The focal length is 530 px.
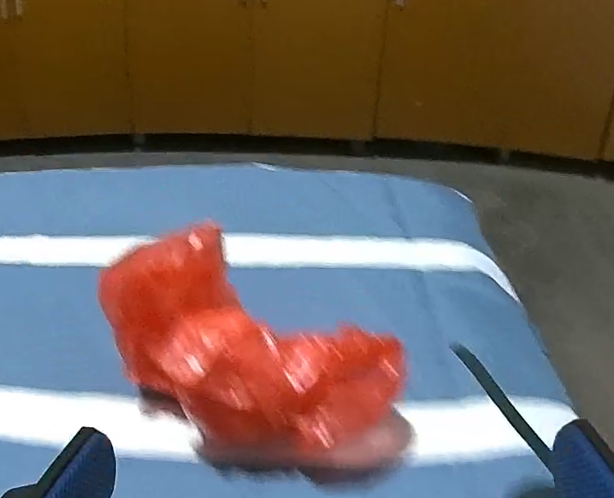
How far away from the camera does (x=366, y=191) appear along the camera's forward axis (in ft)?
1.28

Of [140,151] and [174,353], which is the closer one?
[174,353]

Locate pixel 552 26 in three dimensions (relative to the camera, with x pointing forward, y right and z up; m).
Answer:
(1.355, 0.719, 0.679)

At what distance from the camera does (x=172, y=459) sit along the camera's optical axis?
0.645 feet

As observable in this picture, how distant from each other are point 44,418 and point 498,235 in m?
1.27

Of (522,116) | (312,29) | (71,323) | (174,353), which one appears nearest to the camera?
(174,353)

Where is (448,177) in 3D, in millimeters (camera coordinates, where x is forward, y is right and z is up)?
(1579, 434, 225)

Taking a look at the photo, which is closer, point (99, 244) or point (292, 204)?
point (99, 244)

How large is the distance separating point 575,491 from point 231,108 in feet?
5.06

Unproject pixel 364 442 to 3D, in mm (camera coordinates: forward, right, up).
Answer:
(207, 23, -80)

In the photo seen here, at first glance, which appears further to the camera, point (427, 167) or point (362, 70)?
point (427, 167)

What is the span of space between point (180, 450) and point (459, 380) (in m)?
0.13

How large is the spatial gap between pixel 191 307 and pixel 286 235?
151 mm

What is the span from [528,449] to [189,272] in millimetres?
157

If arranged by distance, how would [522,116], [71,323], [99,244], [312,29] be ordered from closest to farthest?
1. [71,323]
2. [99,244]
3. [312,29]
4. [522,116]

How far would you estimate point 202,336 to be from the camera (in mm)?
181

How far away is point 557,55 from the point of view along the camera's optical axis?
1408mm

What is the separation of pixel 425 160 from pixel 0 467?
161.2 centimetres

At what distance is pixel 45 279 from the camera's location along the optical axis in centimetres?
29.2

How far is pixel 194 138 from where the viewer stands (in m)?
1.66

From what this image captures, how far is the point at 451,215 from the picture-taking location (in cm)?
37.0

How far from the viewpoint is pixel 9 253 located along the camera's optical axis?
0.31m

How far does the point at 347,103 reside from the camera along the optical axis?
1.53 meters
